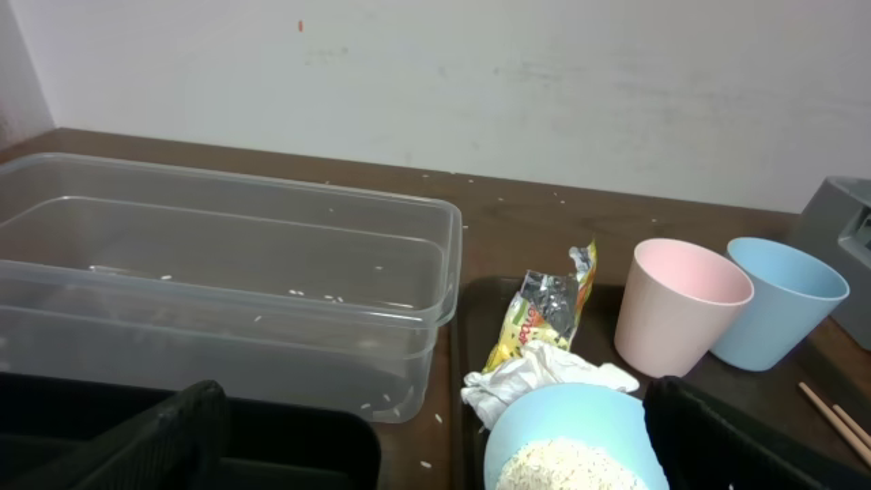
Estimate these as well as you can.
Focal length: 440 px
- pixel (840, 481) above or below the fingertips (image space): below
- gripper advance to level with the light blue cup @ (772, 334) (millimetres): 179
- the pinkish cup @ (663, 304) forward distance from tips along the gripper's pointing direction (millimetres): 168
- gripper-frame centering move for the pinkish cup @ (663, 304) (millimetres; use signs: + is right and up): +145, -86
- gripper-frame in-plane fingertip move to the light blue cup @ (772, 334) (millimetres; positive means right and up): +235, -119
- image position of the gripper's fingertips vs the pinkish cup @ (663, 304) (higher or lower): lower
